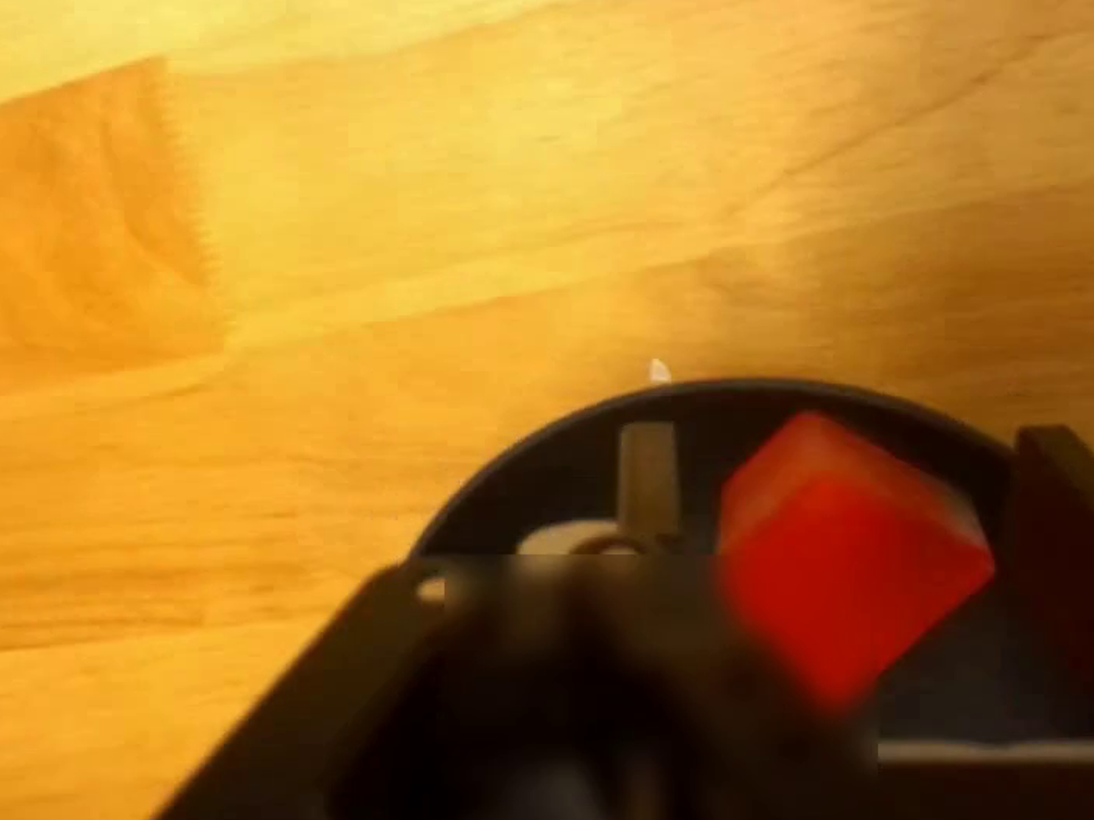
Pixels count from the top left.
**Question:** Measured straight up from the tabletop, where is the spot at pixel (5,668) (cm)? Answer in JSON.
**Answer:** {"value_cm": 0.0}

